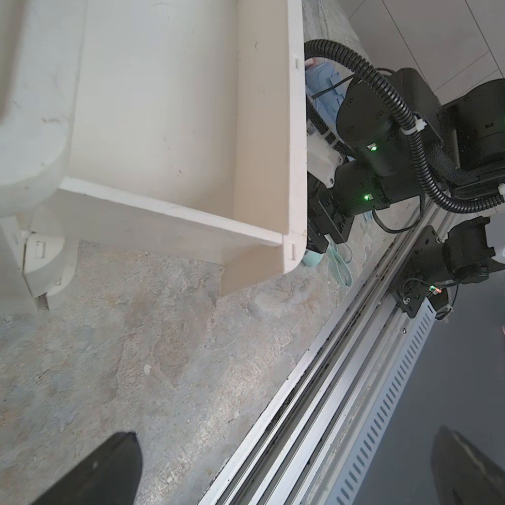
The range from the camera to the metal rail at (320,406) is 0.433 m.
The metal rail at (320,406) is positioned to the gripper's right.
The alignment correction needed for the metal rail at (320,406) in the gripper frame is 0.043 m to the right and 0.273 m down.
